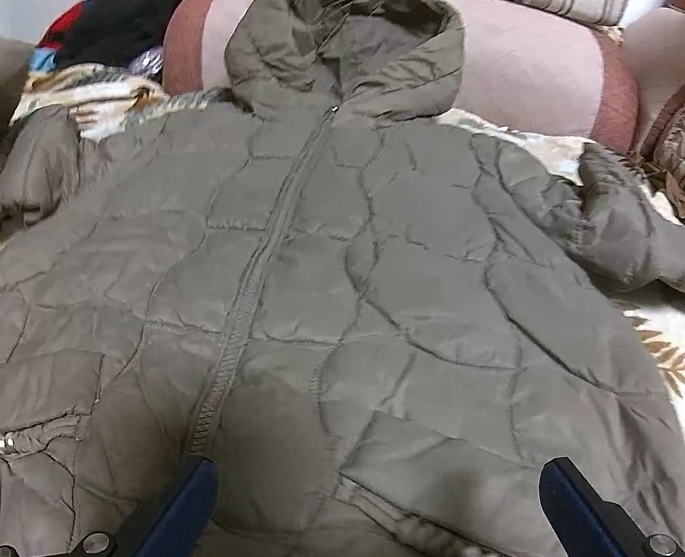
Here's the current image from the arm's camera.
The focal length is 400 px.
> The pink bolster seen at (528, 68) or the olive quilted coat seen at (321, 313): which one is nearer the camera?
Pretty sure it's the olive quilted coat.
> Which would the camera see as farther away: the spot at pixel (378, 88) or the spot at pixel (431, 196)?
The spot at pixel (378, 88), it's more distant.
> what is distance of the spot at pixel (230, 149) to the camera
(Unit: inches)
Somewhere near 13.8 in.
> Is the spot at pixel (338, 421) nearer the camera than the spot at pixel (468, 325) is? (yes/no)
Yes
> Could you estimate how far the spot at pixel (673, 444) is from the camera? (Unit: inches)
I'd say 5.6 in.
> What is the distance between the camera and the spot at pixel (141, 450)? (Unit: inches)
Roughly 5.7 in from the viewpoint.
> need distance the pink bolster seen at (528, 68) to the olive quilted coat seen at (321, 313)
(Unit: inches)
Roughly 20.8 in in a straight line.
